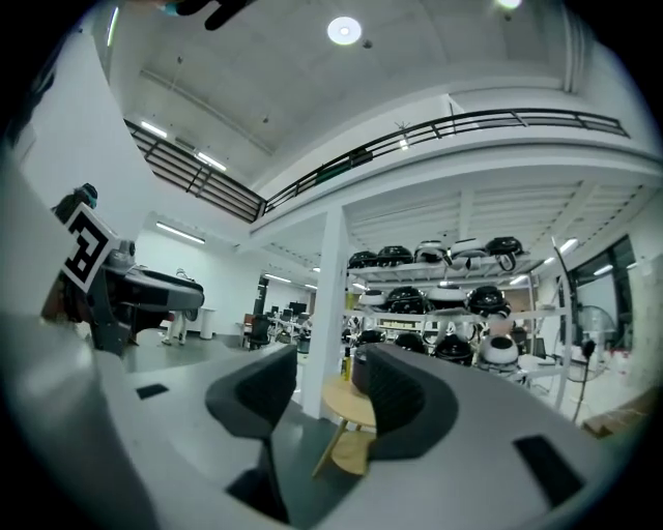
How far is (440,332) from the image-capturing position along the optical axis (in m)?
0.938

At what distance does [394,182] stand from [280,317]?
6098 millimetres

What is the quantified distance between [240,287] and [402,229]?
14.204 ft

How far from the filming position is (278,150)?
4163mm

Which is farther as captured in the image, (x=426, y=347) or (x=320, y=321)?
(x=320, y=321)

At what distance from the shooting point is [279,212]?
2.555 metres

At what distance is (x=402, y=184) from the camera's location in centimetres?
137.6

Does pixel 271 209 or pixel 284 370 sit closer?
pixel 284 370

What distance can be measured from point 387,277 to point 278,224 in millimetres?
2024

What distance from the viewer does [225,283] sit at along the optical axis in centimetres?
379.1

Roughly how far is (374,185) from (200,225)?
3.537 metres

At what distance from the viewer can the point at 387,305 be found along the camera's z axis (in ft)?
4.520

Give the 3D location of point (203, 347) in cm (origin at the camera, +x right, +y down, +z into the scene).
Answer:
(-264.1, 162.6, 245.1)

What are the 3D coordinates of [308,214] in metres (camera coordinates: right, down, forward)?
(-0.349, -0.755, 2.138)

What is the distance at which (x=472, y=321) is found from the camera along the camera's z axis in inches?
33.18

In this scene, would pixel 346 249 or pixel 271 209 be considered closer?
pixel 346 249

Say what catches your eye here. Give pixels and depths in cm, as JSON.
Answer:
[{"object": "table", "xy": [347, 403], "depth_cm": 56.5}]

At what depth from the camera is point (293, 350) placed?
0.091 m
